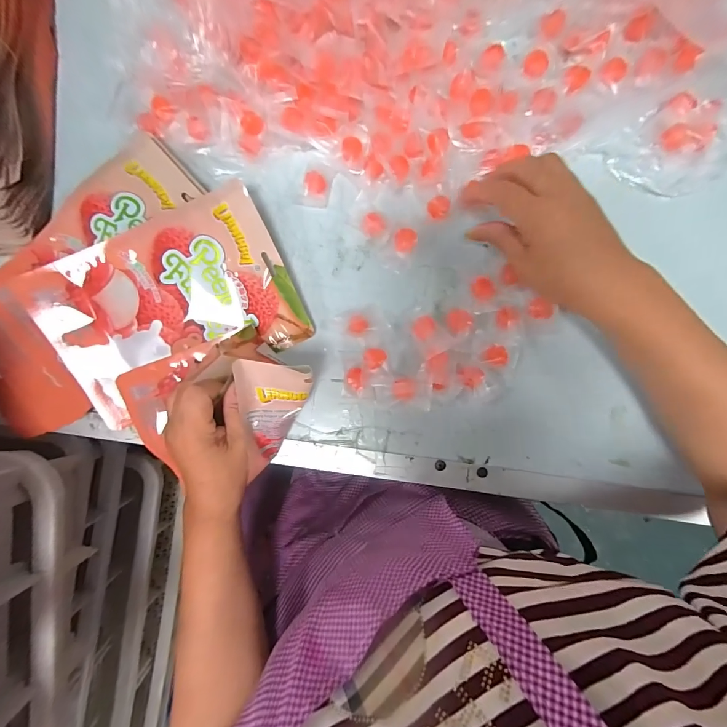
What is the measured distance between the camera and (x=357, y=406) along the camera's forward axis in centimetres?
33.6

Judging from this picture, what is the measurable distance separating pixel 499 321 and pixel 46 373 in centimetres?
42.7

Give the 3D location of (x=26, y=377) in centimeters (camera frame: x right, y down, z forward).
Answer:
(-32.3, 1.3, 33.5)

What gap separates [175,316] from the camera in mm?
330

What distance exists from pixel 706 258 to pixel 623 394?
0.693ft

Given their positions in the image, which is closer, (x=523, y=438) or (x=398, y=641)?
(x=398, y=641)

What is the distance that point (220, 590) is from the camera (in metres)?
0.300

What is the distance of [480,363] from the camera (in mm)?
320

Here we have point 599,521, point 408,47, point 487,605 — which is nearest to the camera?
point 487,605

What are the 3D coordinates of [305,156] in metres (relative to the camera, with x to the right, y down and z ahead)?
(-0.057, -0.204, 0.345)

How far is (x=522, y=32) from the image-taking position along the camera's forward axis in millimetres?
339

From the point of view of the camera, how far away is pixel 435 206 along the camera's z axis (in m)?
0.329

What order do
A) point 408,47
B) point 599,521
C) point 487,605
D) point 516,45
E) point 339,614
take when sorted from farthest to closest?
point 599,521
point 516,45
point 408,47
point 339,614
point 487,605

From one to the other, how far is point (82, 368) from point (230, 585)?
23.9cm

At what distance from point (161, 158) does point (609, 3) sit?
1.446 ft

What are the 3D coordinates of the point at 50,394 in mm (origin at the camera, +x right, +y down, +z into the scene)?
(-300, 30, 335)

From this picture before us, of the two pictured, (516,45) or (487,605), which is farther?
(516,45)

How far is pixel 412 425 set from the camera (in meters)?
0.337

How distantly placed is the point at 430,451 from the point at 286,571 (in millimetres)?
197

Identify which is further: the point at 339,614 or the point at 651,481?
the point at 651,481

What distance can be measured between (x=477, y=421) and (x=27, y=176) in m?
0.479

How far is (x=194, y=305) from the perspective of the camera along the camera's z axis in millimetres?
331

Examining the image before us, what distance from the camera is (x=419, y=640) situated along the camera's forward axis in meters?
0.206
